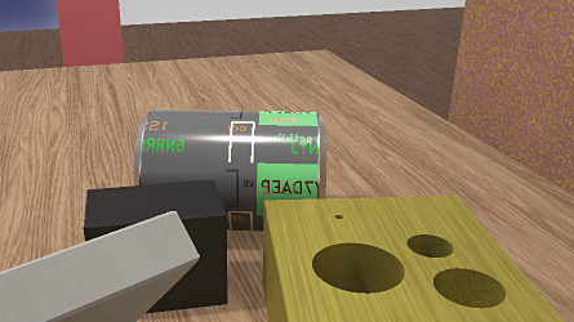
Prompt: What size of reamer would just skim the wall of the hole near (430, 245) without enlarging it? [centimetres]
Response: 2.0 cm

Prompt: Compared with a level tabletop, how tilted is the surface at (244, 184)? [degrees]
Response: 78°

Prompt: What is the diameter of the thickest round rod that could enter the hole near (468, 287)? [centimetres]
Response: 2.7 cm

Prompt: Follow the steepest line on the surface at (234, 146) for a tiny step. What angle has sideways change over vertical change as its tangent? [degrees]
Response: 46°

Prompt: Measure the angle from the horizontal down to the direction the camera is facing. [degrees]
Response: 23°

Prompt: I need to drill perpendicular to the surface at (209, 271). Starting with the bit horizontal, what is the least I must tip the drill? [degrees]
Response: 0°

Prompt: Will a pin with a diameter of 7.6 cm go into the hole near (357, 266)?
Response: No

